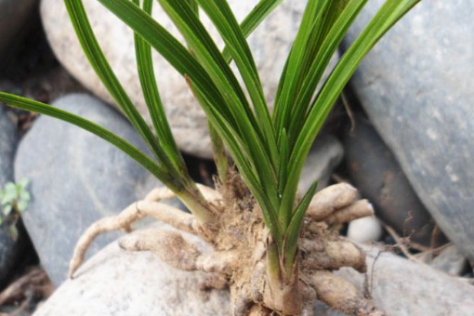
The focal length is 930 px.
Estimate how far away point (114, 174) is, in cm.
43.3
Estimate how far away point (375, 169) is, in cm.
42.8
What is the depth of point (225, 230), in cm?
33.2
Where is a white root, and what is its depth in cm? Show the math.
Location: (128, 221)
Edges: (74, 247), (189, 213)
Span in the image = sqrt((189 - 74)**2 + (247 - 213)**2) = 120 px
Real span ~ 4.6 cm
Distance = focal length * real span / span in the image = 930 * 4.6 / 120 = 35.6 cm
